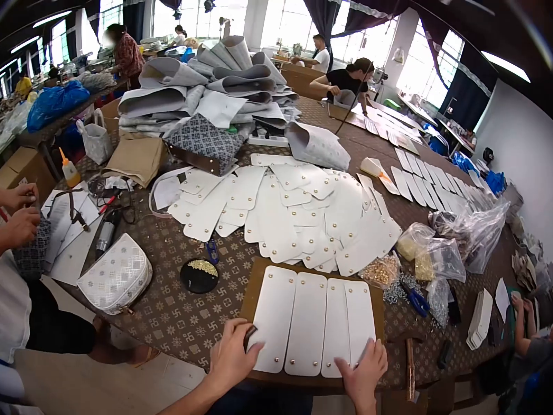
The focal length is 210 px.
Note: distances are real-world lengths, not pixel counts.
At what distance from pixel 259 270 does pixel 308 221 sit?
0.18 meters

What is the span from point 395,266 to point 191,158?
82.2 centimetres

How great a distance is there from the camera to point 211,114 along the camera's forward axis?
75.6 cm

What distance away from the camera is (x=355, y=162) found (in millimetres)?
1022

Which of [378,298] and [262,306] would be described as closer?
[262,306]

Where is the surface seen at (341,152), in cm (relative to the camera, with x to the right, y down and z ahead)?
(29.0, -24.4, 89.2)

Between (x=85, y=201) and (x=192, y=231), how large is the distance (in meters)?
0.45

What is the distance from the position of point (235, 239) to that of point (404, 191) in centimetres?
86.0

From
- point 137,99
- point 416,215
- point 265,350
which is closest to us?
point 265,350

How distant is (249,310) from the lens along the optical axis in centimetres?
45.6

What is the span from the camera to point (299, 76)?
6.332 feet

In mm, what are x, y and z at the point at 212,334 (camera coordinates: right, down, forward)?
(-141, 288, 404)

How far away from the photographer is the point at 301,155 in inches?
33.76

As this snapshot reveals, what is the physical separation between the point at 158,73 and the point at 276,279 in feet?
3.88

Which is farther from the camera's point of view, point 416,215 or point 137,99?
point 416,215

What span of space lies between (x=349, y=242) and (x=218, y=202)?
0.40 metres

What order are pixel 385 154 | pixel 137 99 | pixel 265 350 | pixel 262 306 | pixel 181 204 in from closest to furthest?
pixel 265 350, pixel 262 306, pixel 181 204, pixel 137 99, pixel 385 154

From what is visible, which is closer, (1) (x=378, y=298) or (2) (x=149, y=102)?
(1) (x=378, y=298)

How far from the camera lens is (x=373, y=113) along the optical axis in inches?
86.60

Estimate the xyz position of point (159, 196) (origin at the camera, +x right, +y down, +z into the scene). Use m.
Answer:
(-0.387, -0.039, 0.630)

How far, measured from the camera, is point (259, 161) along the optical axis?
847 millimetres

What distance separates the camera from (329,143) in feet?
2.87

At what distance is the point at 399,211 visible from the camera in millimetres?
836
